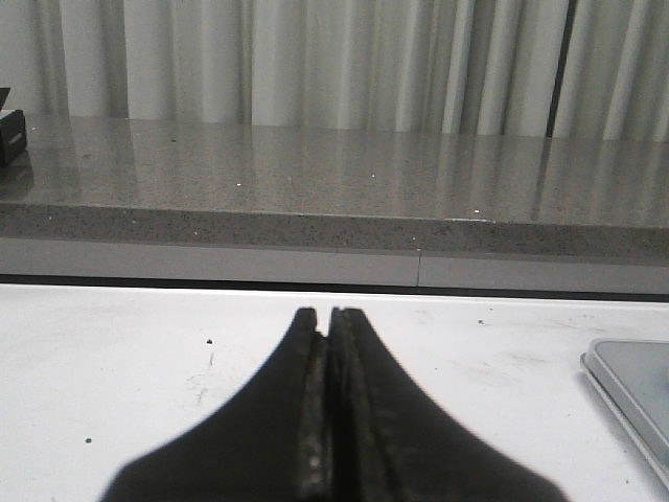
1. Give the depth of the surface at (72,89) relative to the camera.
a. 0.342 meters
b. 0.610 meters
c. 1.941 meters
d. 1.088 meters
d.
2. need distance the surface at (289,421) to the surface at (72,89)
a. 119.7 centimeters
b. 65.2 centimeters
a.
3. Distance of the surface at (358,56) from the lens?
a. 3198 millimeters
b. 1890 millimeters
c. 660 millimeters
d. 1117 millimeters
d.
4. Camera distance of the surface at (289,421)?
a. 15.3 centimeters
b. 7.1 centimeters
b.
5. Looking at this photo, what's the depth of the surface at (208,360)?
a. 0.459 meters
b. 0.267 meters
a.
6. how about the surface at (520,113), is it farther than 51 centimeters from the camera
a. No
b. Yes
b.
